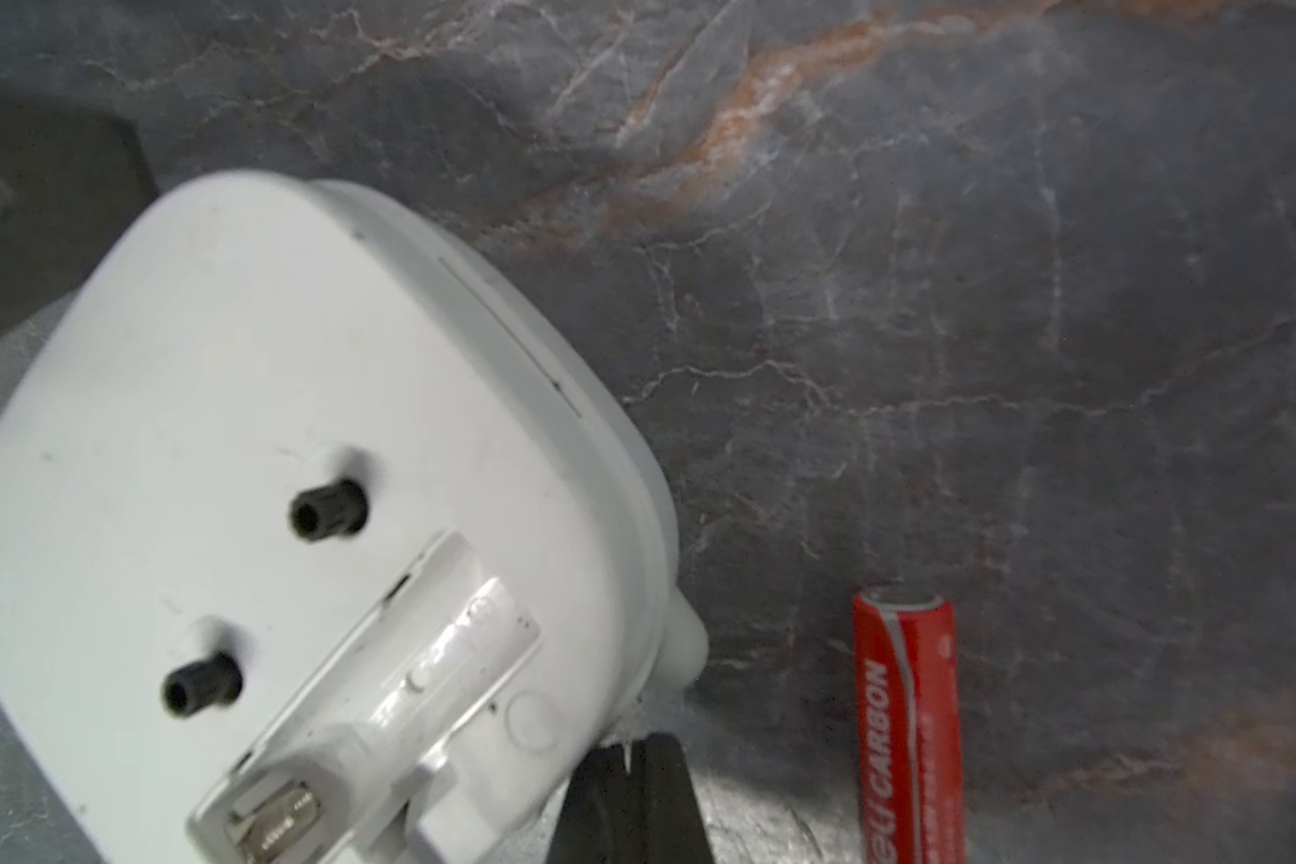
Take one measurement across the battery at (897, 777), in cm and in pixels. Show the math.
True size ≈ 1.4 cm
Edge pixels: (859, 779), (961, 775)
Apparent size = √((961 − 859)² + (779 − 775)²) = 102 px
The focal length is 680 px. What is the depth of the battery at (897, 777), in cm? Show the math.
Distance = focal length × true size ÷ apparent size = 680 × 1.4 ÷ 102 = 9.3 cm
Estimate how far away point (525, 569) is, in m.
0.078
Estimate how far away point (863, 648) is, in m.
0.098
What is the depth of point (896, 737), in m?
0.095
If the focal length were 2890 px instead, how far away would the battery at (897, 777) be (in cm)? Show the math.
Distance = focal length × true size ÷ apparent size = 2890 × 1.4 ÷ 102 = 39.7 cm
